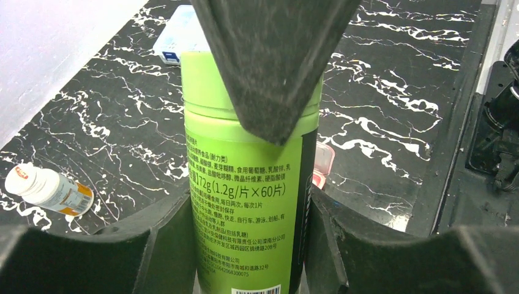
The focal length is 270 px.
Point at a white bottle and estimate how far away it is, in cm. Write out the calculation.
Position in the image: (49, 188)
Edge pixels: (43, 207), (55, 171)
Size in the image = √((55 − 43)² + (207 − 171)²) = 38 px
Real size ≈ 5.1 cm
Distance = focal length × real size / size in the image = 270 × 5.1 / 38 = 36.2 cm
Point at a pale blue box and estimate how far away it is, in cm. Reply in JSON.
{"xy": [180, 37], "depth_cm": 52.4}
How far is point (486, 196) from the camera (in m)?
0.331
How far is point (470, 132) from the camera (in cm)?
37.2
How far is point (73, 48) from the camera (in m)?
0.576
